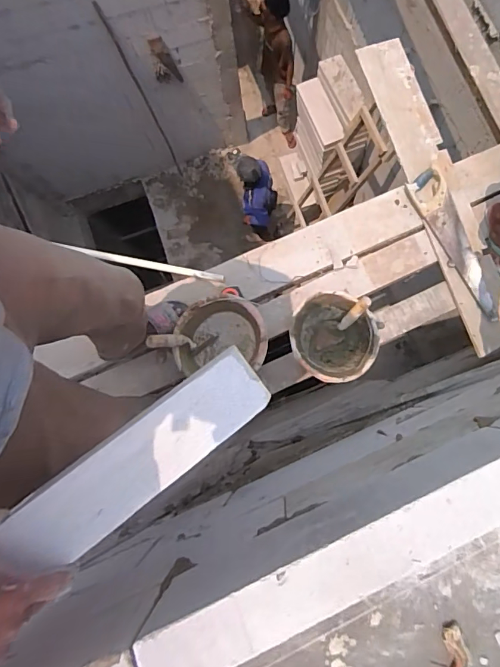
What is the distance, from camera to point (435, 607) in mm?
1360

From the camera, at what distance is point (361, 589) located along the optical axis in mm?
605

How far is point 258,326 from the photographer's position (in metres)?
1.270

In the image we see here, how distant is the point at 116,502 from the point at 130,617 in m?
0.309

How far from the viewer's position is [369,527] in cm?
61.2

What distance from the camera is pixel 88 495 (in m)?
0.516

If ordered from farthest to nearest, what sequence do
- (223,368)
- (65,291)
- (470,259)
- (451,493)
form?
(470,259)
(65,291)
(451,493)
(223,368)

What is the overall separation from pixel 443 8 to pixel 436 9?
0.105ft

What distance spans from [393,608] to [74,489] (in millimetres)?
1250

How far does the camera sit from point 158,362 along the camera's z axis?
57.28 inches

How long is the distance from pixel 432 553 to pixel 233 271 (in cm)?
100.7

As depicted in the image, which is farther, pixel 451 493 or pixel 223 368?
pixel 451 493

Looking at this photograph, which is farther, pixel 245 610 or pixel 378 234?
pixel 378 234

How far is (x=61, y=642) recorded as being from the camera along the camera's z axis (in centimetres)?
76.2

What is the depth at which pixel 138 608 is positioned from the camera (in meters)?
0.749

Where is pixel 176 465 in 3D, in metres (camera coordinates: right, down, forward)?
(-0.071, 0.132, 0.515)

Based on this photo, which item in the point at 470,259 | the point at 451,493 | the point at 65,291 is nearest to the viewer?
the point at 451,493

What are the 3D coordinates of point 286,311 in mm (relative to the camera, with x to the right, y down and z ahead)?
(131, -89, 1412)

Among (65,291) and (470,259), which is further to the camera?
(470,259)

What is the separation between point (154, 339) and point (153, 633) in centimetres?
69.5

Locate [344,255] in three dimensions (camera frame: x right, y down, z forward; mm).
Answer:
(325, -273, 1415)

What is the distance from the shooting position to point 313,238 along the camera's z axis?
1430mm

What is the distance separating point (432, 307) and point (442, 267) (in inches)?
5.35
